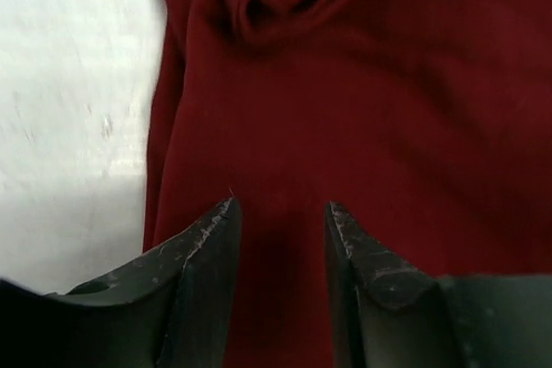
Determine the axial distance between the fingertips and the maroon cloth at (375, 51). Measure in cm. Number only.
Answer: 9.3
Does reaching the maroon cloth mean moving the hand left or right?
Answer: right
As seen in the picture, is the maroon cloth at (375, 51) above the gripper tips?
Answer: yes
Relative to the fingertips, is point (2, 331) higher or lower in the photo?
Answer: lower
